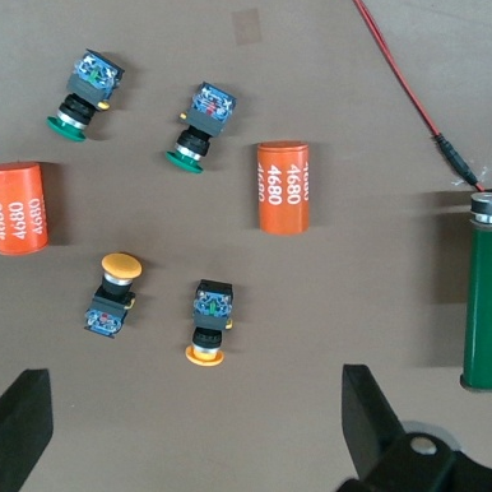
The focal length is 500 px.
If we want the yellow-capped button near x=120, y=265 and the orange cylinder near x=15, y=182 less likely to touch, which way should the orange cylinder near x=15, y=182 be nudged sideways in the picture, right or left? left
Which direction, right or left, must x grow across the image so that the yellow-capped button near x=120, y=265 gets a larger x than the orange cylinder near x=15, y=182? right
